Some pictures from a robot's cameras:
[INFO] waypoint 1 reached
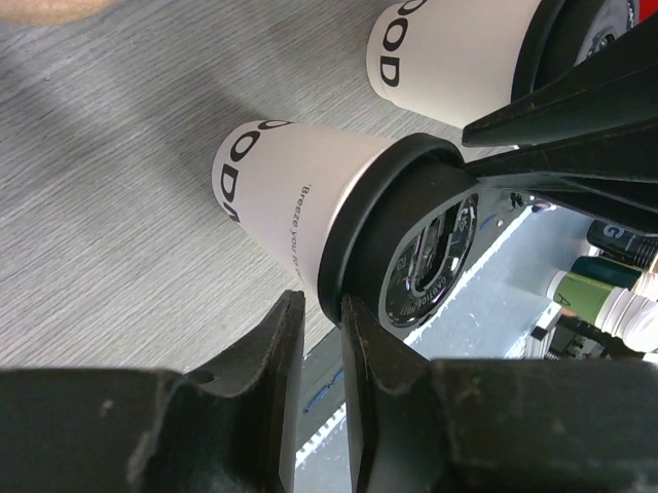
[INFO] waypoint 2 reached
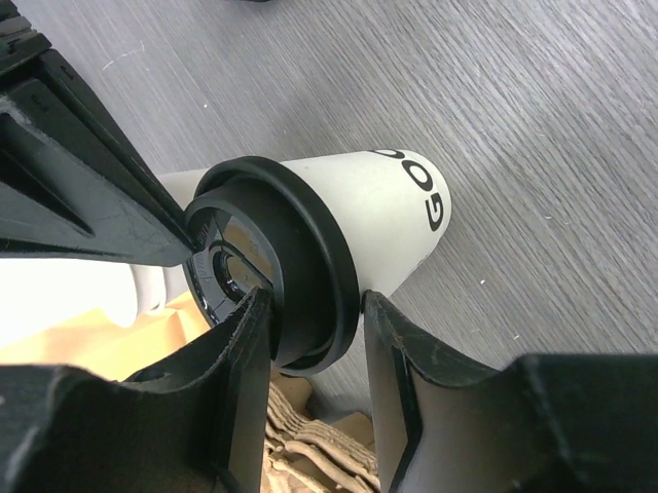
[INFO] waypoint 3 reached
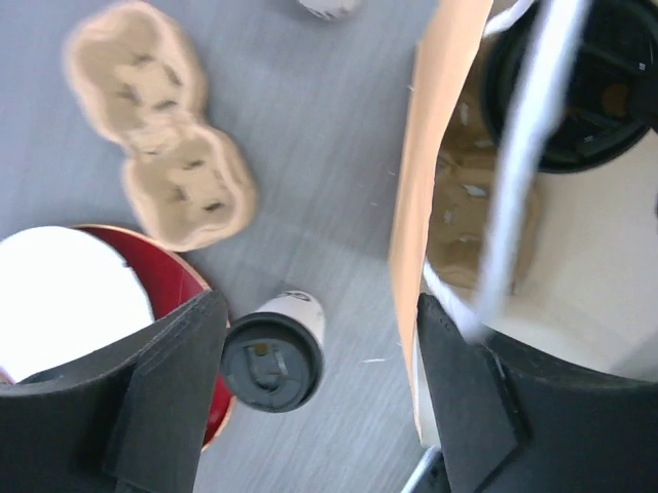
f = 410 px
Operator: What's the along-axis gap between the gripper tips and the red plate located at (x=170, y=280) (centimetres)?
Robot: Approx. 17.2 centimeters
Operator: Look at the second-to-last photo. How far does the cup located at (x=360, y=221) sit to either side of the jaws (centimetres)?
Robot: 1.5 centimeters right
